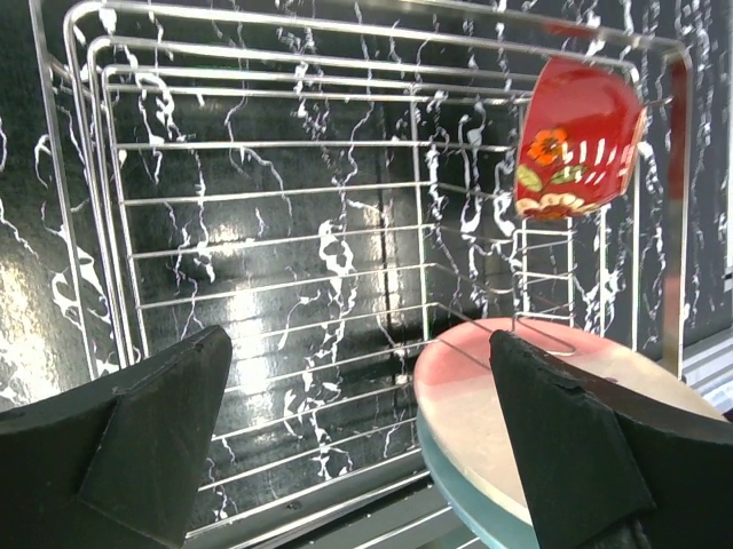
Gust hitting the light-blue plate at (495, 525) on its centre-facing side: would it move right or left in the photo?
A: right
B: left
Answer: A
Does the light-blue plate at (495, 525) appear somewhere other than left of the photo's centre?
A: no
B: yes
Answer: B
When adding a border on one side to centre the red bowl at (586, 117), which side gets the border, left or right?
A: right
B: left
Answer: A
